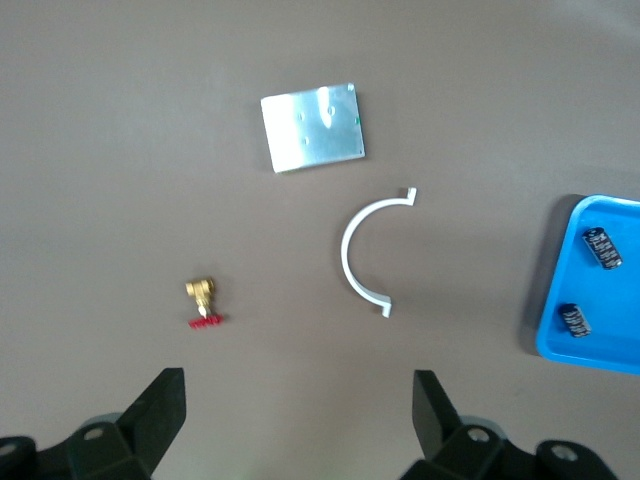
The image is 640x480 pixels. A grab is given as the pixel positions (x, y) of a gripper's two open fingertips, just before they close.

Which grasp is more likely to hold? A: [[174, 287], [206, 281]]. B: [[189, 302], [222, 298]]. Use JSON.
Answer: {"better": "B", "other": "finger_hits_object"}

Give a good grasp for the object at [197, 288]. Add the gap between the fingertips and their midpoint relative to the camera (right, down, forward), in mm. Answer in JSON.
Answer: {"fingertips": [[193, 301], [217, 299]], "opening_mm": 39, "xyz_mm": [-185, 89, 610]}

